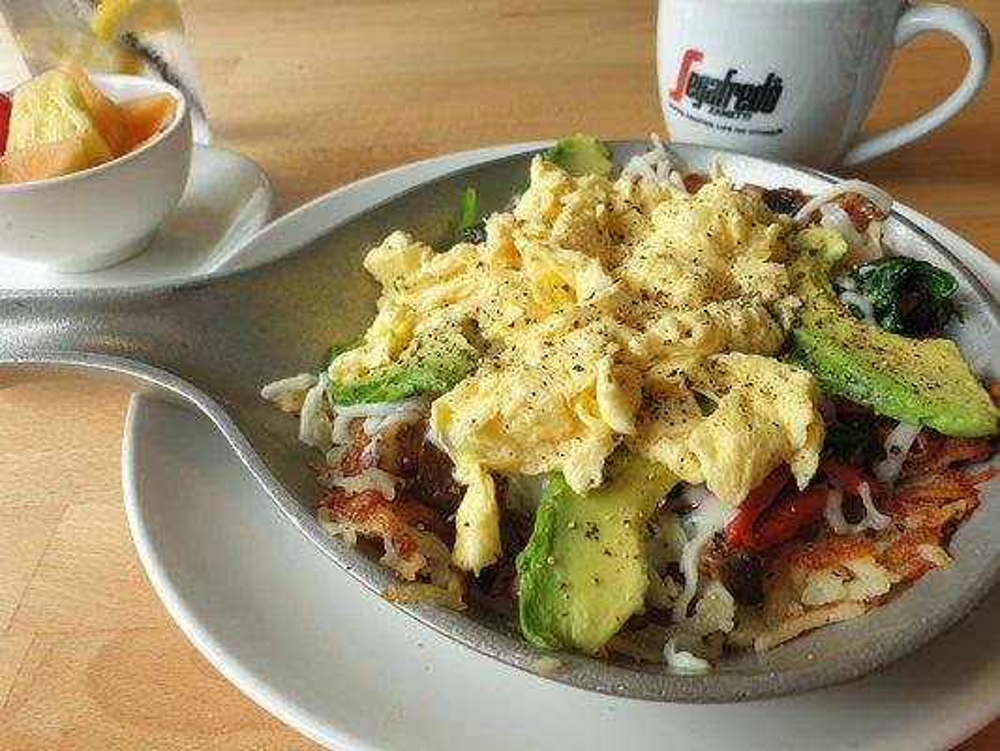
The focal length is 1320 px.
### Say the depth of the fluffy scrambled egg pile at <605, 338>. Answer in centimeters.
34.6

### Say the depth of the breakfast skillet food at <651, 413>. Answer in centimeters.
33.6

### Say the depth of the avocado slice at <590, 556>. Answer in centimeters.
31.4

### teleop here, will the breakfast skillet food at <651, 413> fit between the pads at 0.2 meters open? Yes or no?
Yes

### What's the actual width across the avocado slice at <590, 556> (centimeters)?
3.0

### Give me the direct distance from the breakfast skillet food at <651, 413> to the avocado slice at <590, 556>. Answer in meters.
0.044

